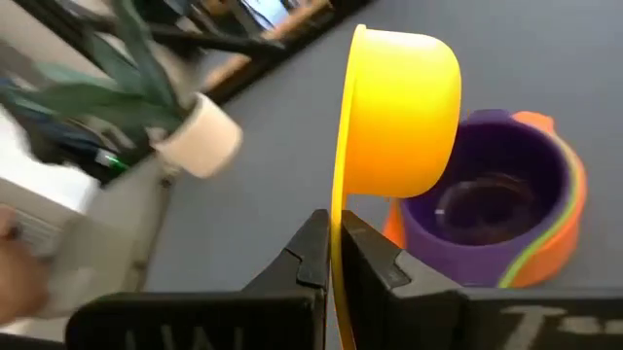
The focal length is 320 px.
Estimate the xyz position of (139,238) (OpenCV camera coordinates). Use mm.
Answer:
(-260, 95, 475)

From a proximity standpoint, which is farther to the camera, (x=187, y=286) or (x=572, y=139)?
(x=187, y=286)

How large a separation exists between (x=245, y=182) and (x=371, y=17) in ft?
0.990

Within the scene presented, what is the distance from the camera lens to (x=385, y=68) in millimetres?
109

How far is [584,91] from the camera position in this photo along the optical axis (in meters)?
0.225

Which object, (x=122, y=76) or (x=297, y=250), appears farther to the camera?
(x=122, y=76)

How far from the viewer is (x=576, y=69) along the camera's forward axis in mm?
239

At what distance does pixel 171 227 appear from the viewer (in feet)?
1.478

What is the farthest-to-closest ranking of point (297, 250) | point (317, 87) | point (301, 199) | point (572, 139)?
point (317, 87) > point (301, 199) > point (572, 139) > point (297, 250)

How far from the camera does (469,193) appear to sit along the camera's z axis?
193mm

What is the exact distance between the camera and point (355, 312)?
81 mm

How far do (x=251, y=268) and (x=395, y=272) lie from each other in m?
0.268

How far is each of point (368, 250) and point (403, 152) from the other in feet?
0.156

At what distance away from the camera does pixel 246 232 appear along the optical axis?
352 mm

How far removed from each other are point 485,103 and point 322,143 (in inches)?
6.59

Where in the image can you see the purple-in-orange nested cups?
(506, 210)

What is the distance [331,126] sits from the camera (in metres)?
0.371

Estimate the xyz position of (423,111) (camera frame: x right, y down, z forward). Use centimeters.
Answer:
(3.8, -2.2, 10.7)
